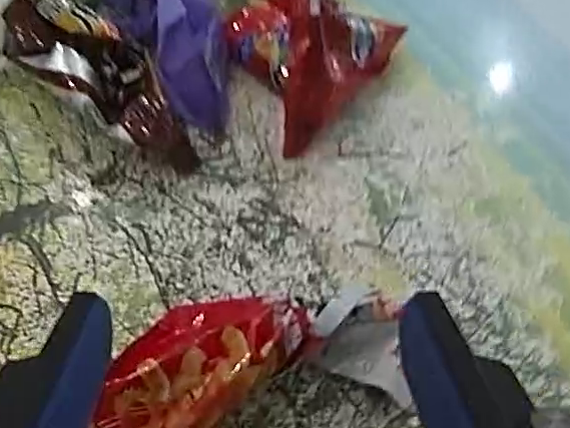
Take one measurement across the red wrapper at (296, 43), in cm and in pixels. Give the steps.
True span ≈ 5.9 cm
Edges: (254, 1), (352, 97)
Apparent span = √((352 - 254)² + (97 - 1)²) = 137 px
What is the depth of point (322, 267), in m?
0.205
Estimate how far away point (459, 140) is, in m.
0.253
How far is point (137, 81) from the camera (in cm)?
22.6
